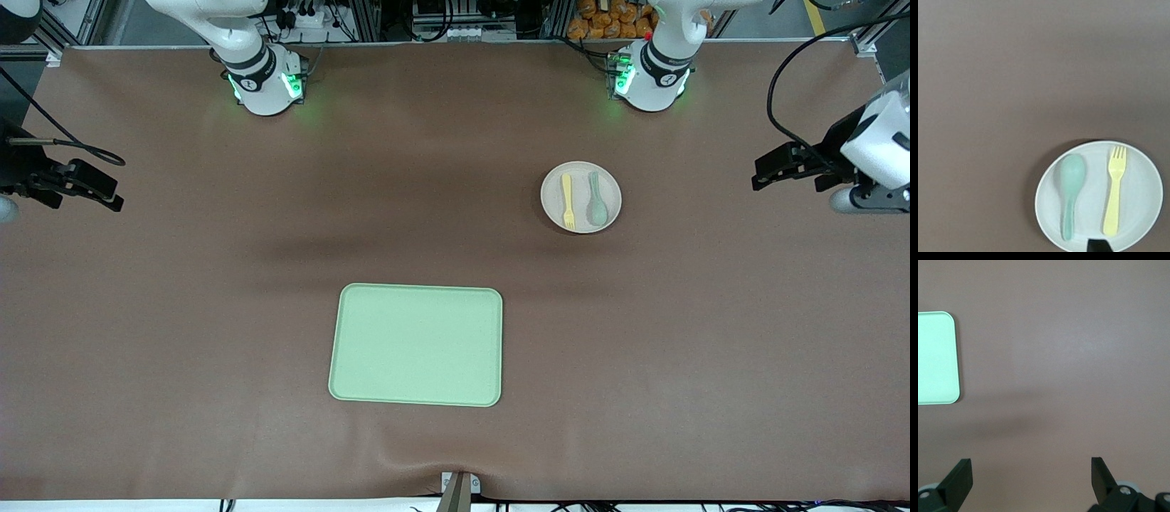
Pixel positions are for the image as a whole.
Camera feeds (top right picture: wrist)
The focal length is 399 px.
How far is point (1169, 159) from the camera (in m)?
0.621
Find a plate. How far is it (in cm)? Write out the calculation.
Location: (1138, 199)
Edges: (1034, 203), (1162, 191)
Size in pixels = sqrt((1162 - 1034)^2 + (203 - 191)^2) = 129 px
Real size: about 20.2 cm
Distance from the camera = focal length * real size / size in pixels = 399 * 20.2 / 129 = 62.5 cm
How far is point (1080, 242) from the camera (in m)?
0.644
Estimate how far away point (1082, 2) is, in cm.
55.4
